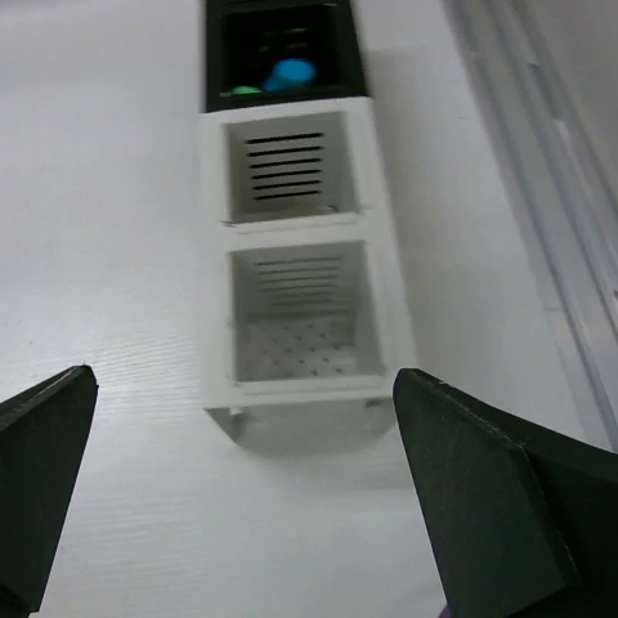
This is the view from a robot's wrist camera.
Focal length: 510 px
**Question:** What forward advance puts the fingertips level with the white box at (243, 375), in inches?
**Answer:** 2.5

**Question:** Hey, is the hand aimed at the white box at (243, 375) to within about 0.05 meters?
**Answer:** No.

